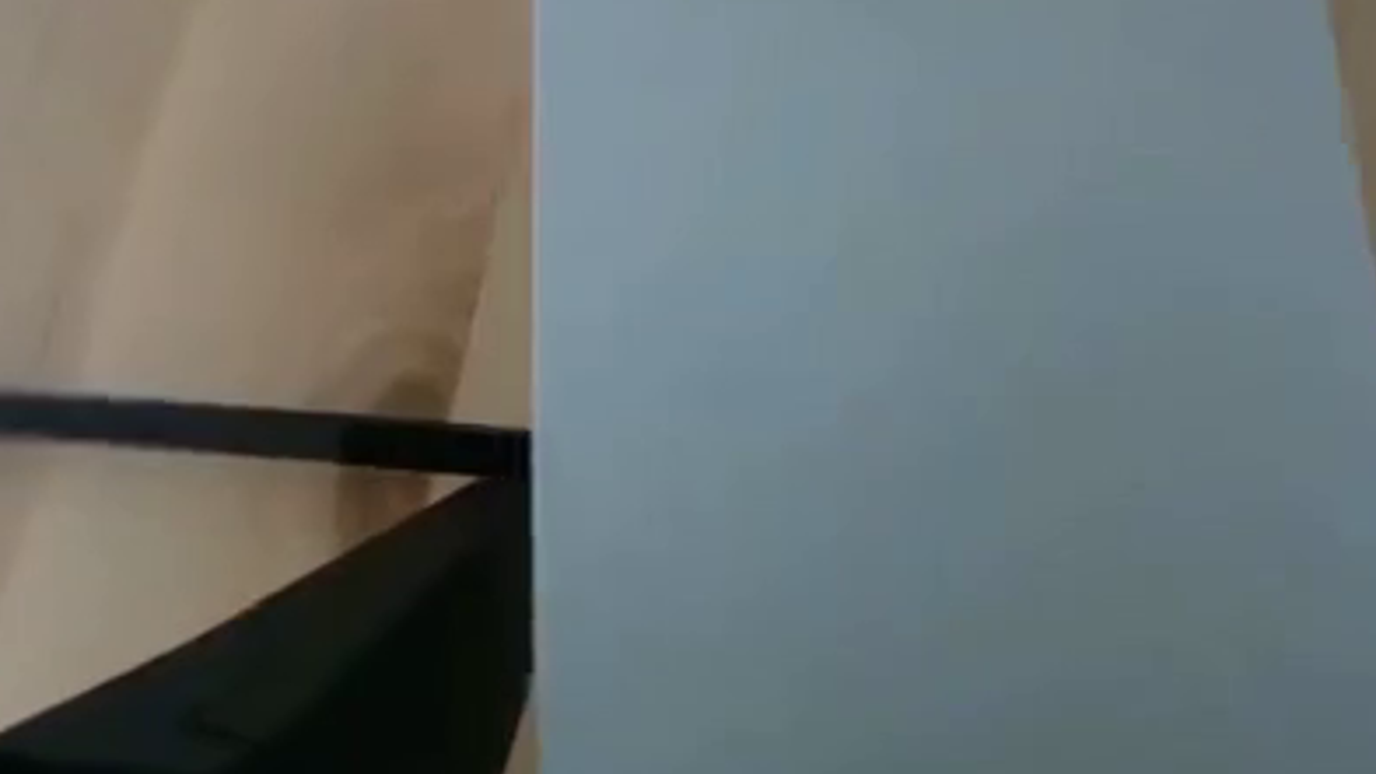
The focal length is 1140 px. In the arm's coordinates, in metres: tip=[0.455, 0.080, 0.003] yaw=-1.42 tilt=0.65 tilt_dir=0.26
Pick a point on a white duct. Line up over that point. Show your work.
White duct: pixel (957, 327)
Going straight down, the gripper lands at: (895, 536)
Offset right in the picture: about 0.004 m
Offset up in the picture: about 0.008 m
Picture right, in the arm's axes = (cos(yaw), sin(yaw)) = (cos(-1.42), sin(-1.42)) = (0.150, -0.989)
Picture up, in the arm's axes = (-sin(yaw), cos(yaw)) = (0.989, 0.150)
Move = offset right * picture right + offset up * picture up = 0.004 * (0.150, -0.989) + 0.008 * (0.989, 0.150) = (0.009, -0.003) m
Goal = tip + move = (0.455, 0.080) + (0.009, -0.003) = (0.464, 0.077) m
Length of the move = sqrt(0.009^2 + (-0.003)^2) = 0.009 m
Lined up before the move (within 0.02 m)? 0.009 < 0.02, so yes
